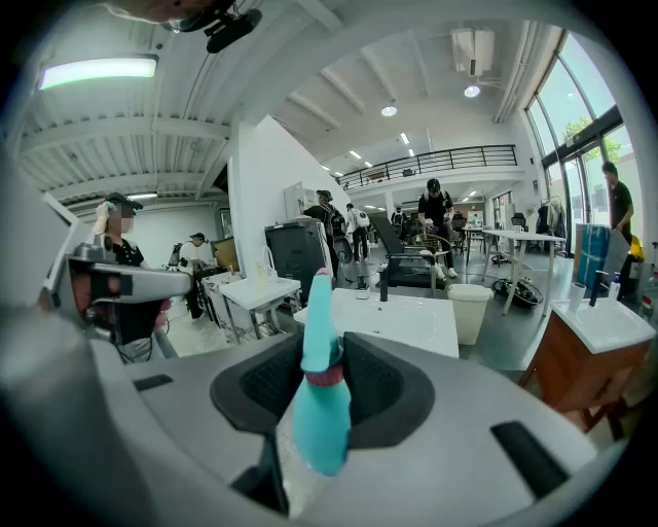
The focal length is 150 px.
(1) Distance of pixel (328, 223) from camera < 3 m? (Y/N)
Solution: Y.
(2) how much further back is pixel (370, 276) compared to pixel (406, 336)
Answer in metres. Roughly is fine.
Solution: ~2.3 m.
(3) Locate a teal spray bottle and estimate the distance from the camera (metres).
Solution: (320, 400), 0.1 m
